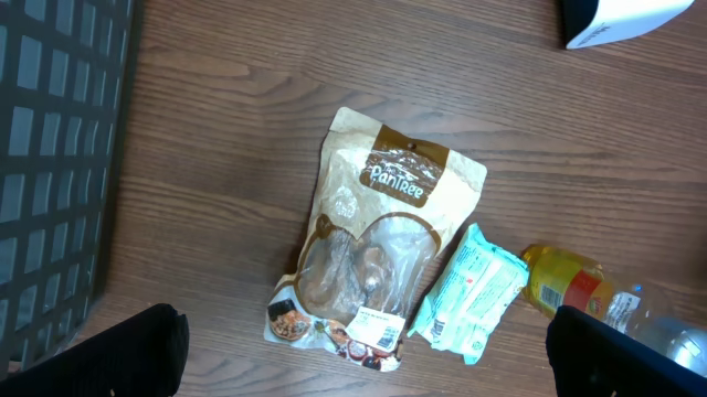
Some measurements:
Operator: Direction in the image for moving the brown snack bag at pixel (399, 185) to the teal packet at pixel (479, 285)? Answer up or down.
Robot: down
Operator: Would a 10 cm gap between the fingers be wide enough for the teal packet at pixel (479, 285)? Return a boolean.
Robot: True
